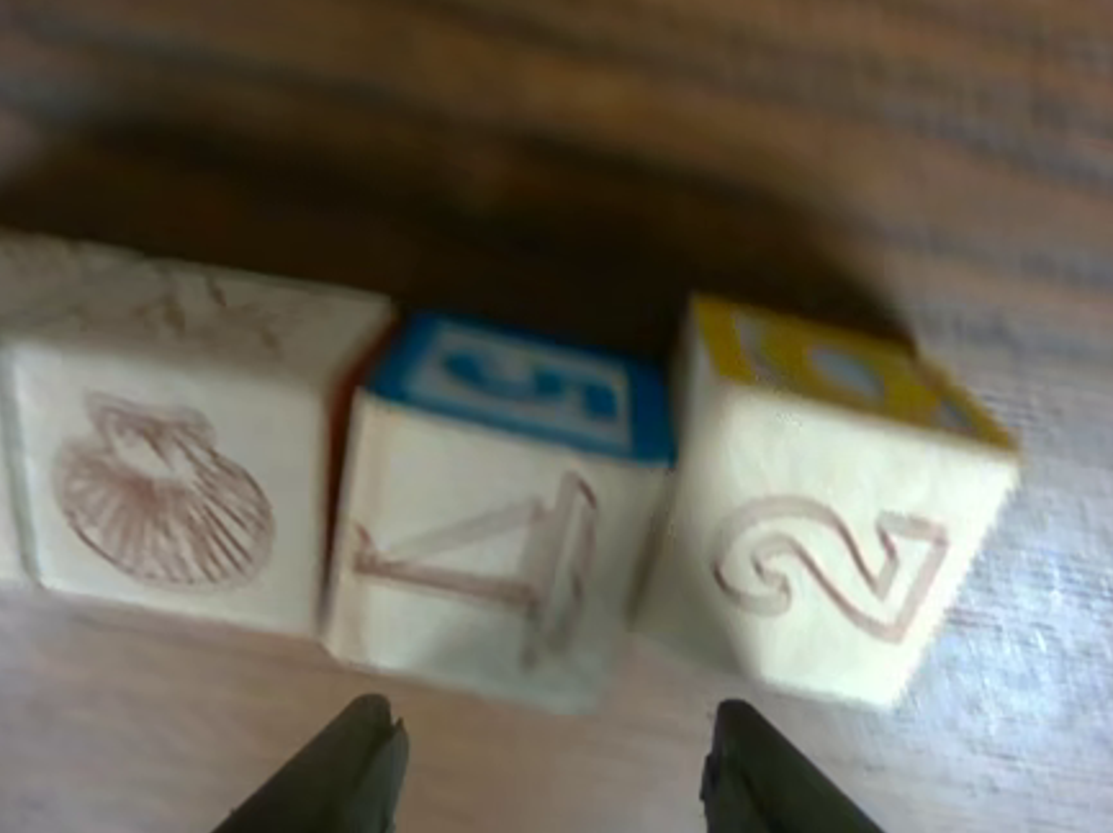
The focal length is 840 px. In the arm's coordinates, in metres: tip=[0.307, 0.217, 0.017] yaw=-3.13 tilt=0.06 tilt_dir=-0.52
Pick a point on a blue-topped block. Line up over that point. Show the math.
Blue-topped block: pixel (492, 554)
Going straight down, the gripper lands at: (558, 606)
Error right in the picture ≈ -0.005 m
Error up in the picture ≈ 0.027 m
Picture right, in the arm's axes = (cos(yaw), sin(yaw)) = (cos(-3.13), sin(-3.13)) = (-1.000, -0.012)
Picture up, in the arm's axes = (-sin(yaw), cos(yaw)) = (0.012, -1.000)
Move = error right × picture right + error up × picture up = -0.005 × (-1.000, -0.012) + 0.027 × (0.012, -1.000) = (0.005, -0.027) m
New position = tip + move = (0.307, 0.217) + (0.005, -0.027) = (0.312, 0.190) m
Length of the move = √(0.005² + (-0.027)²) = 0.027 m
Lined up before the move (within 0.02 m)? 0.027 ≥ 0.02, so no
